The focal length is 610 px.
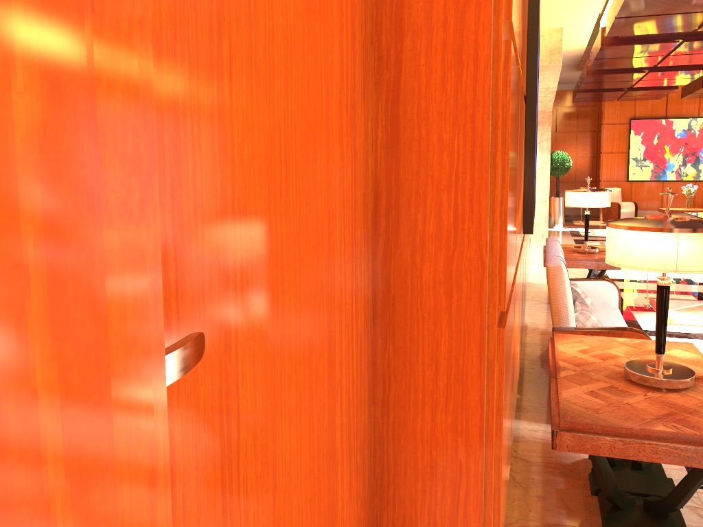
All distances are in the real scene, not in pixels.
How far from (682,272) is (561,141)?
18.4 meters

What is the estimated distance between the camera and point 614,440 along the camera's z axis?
2079 mm

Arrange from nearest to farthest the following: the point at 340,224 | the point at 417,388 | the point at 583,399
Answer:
the point at 340,224, the point at 417,388, the point at 583,399

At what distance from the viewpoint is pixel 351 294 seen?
1564mm

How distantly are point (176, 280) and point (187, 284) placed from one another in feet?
0.08

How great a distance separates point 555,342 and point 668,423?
1008 mm

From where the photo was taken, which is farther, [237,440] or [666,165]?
[666,165]

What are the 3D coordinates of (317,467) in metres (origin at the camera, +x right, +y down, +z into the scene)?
(-0.08, 0.51, 1.35)

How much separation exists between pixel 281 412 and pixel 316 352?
20cm

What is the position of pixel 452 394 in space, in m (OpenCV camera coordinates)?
(0.28, 0.44, 1.72)

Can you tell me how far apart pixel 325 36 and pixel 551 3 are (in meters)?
9.80

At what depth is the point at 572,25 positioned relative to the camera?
1147 centimetres

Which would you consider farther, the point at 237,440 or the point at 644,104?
the point at 644,104

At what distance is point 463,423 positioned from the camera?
5.64 feet

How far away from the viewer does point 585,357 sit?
2.88 m

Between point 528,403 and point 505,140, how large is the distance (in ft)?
8.78

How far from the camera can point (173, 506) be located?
2.65 ft

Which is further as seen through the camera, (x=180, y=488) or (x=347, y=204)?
(x=347, y=204)

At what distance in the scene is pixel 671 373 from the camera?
2.48 metres

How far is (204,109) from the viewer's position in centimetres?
85

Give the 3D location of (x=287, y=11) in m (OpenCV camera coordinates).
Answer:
(-0.12, -0.42, 1.12)

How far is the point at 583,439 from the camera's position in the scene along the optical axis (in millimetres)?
2110

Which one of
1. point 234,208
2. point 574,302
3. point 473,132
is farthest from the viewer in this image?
point 574,302
